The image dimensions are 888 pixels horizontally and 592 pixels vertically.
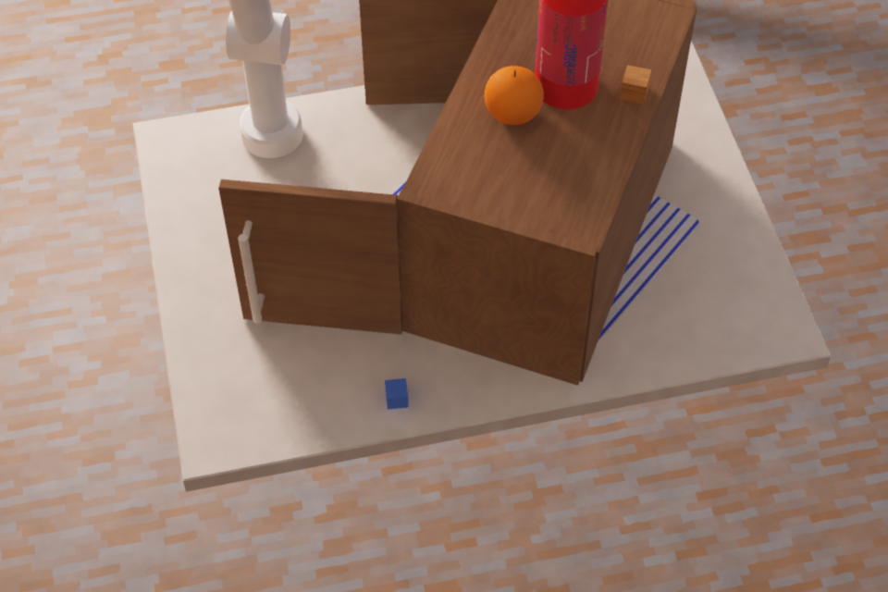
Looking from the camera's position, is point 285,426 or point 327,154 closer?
point 285,426

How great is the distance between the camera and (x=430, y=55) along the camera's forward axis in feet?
6.87

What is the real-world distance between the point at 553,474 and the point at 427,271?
102.9cm

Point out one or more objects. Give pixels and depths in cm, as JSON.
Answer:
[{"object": "block", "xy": [396, 393], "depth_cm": 186.5}]

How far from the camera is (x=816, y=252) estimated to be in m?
3.06

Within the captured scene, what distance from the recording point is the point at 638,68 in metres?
1.81

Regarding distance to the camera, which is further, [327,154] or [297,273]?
[327,154]

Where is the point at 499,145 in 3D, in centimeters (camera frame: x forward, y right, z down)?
(178.1, 6.5, -17.3)

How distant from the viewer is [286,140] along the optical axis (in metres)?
2.10

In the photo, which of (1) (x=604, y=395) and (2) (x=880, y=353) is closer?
(1) (x=604, y=395)

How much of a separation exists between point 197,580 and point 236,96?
3.697 ft

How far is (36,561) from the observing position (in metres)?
2.67

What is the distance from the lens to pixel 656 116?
6.015ft

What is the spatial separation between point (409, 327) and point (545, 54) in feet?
1.30

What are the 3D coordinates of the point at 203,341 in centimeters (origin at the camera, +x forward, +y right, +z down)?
(194.1, -30.2, 5.8)

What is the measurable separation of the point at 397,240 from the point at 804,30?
1.92m

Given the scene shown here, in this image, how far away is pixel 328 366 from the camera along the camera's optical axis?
191.9 cm

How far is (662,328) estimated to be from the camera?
1.95 meters
